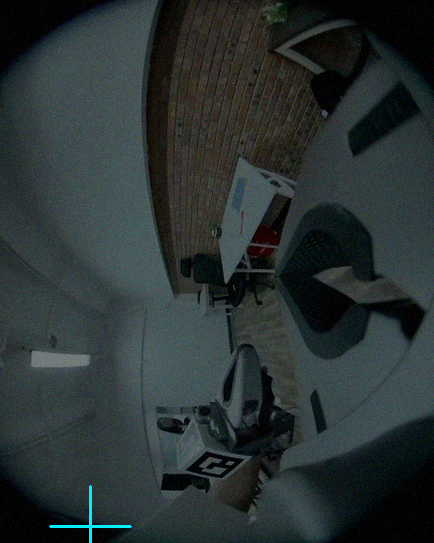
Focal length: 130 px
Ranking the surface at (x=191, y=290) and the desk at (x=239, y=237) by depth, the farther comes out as the surface at (x=191, y=290).
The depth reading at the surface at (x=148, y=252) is 156 centimetres.
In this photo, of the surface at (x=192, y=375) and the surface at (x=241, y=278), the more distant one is the surface at (x=192, y=375).
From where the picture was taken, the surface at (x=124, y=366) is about 214 centimetres away.
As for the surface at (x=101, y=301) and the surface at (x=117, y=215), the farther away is the surface at (x=101, y=301).
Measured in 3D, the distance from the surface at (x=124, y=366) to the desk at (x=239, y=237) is 342 centimetres.
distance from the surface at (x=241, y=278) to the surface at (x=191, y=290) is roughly 179 centimetres
